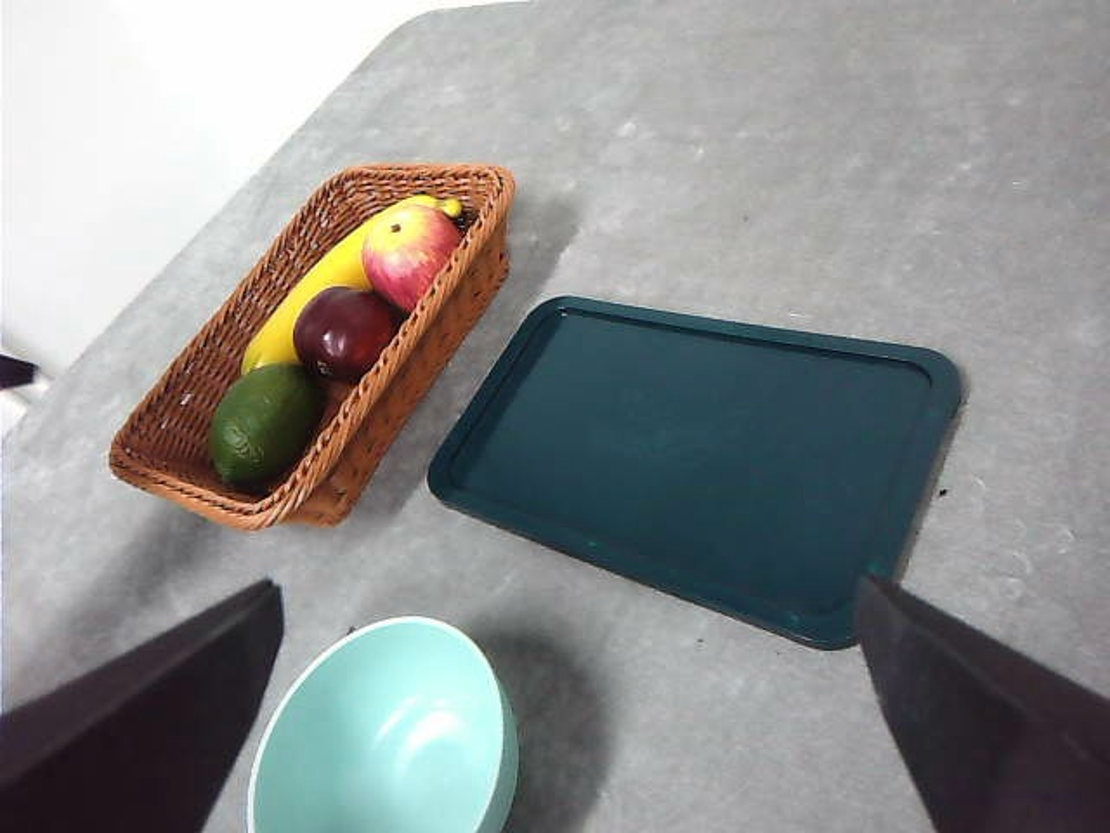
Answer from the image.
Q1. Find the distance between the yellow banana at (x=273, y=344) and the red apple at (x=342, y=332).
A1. Around 7.2 cm, point to point.

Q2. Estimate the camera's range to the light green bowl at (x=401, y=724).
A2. 38.5 cm or so.

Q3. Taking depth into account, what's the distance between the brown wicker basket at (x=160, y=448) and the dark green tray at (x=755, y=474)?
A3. It comes to 40.3 cm.

